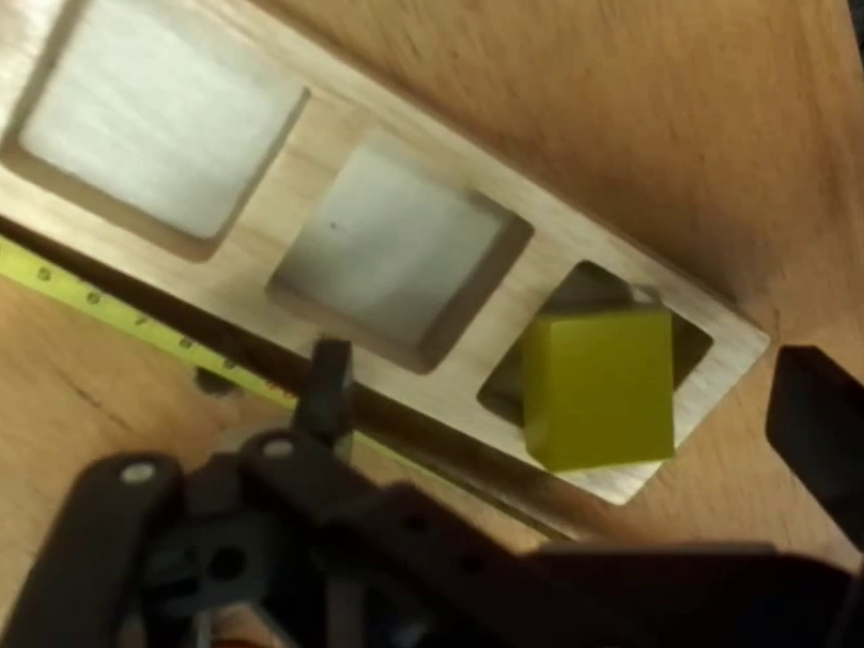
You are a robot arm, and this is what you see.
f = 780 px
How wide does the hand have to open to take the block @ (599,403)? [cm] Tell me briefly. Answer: The block @ (599,403) is approximately 3.0 cm in width.
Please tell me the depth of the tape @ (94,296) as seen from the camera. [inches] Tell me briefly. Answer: Looking through the camera, the tape @ (94,296) is about 6.0 in away.
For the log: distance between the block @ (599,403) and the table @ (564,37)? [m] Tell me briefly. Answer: The vector from the block @ (599,403) to the table @ (564,37) has a length of 0.072 m.
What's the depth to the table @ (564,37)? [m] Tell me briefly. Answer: The estimated depth of the table @ (564,37) from the camera is 0.151 m.
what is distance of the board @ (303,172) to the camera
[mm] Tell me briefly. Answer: The board @ (303,172) appears at a camera distance of 140 mm.
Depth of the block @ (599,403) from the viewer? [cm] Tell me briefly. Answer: The block @ (599,403) lies at roughly 15.8 cm from the camera.
